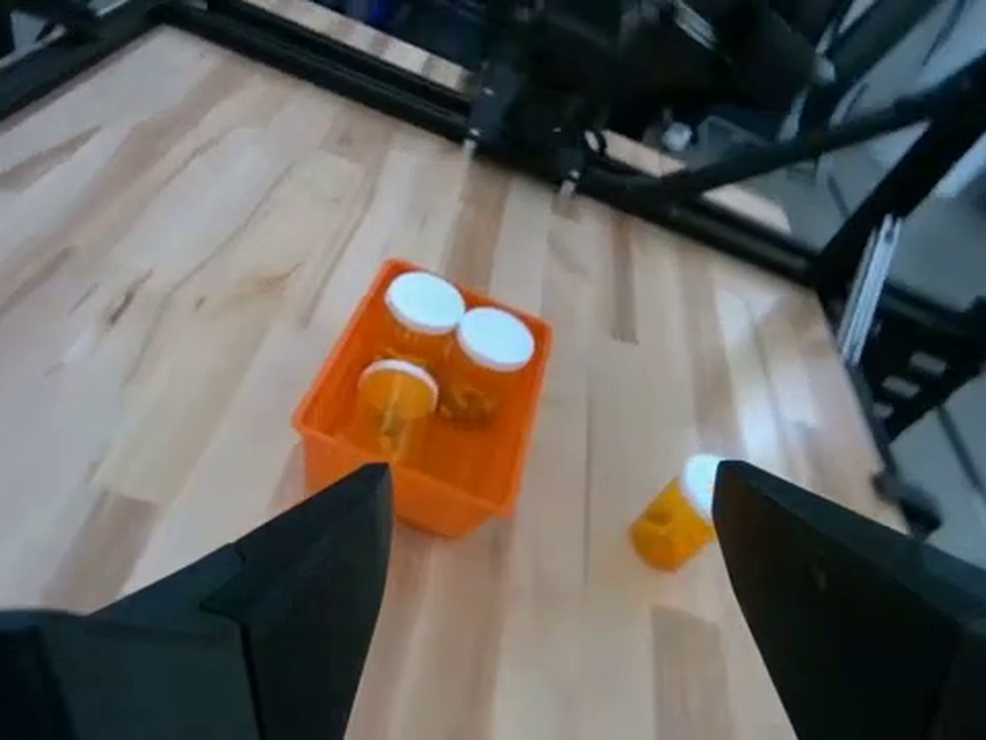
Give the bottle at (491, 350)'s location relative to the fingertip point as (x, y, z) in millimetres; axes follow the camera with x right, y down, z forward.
(-14, -33, 266)
